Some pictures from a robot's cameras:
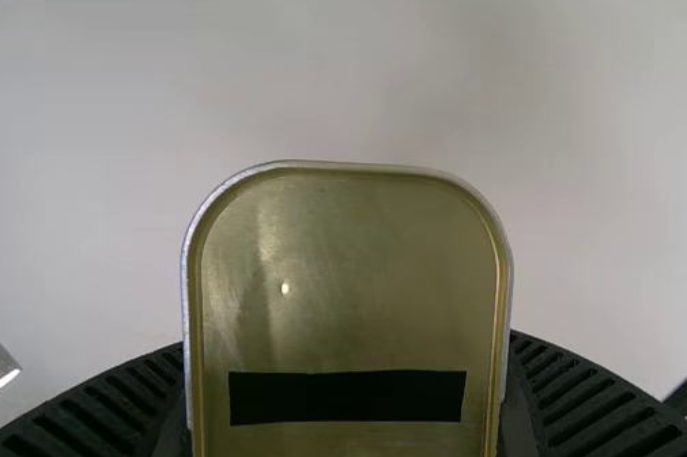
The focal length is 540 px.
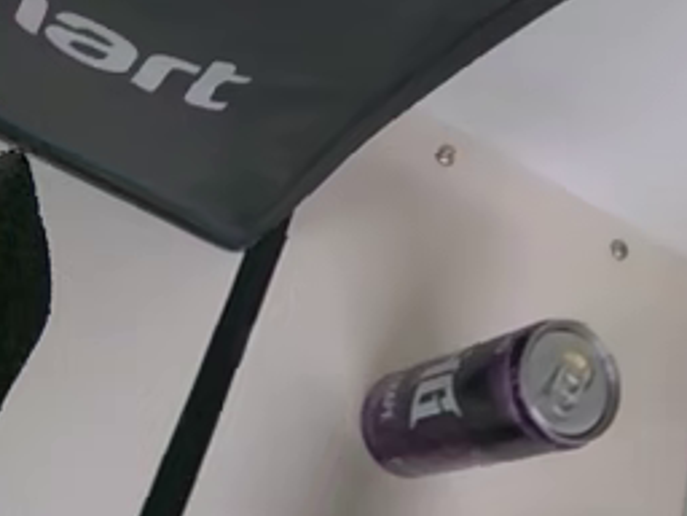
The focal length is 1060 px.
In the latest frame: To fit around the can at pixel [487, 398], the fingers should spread 2.1 in.
